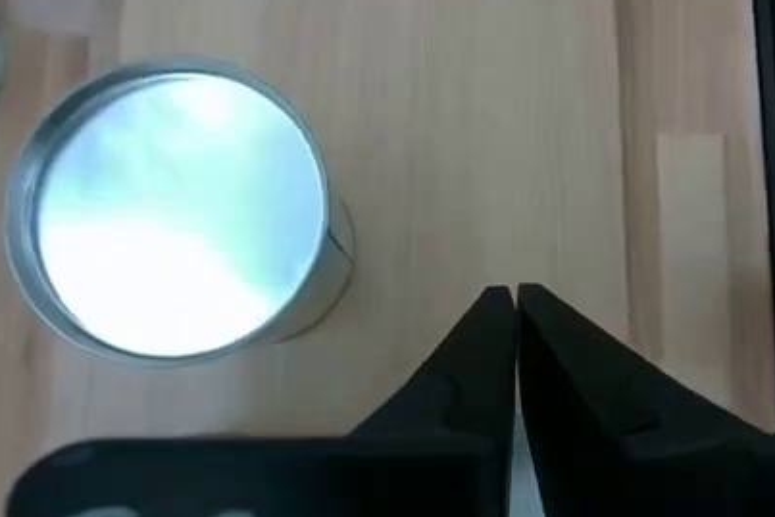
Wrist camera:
the shelved silver-topped can depth value: 13.3 cm
the shelved silver-topped can width, estimated: 6.7 cm
